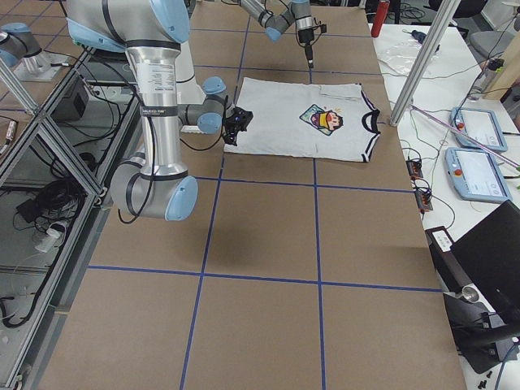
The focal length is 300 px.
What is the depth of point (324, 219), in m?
1.15
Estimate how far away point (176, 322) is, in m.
0.93
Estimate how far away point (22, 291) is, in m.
1.70
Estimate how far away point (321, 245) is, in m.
1.08
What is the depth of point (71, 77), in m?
1.77
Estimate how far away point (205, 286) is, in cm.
99.9
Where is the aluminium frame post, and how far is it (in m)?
(445, 12), 1.015 m
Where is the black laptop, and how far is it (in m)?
(487, 255), 0.878 m
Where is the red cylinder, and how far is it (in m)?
(382, 12), 1.969 m
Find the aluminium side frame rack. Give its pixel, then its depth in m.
(59, 153), 1.731 m
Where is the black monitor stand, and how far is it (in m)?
(478, 331), 0.975 m
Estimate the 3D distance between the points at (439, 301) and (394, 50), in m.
1.67
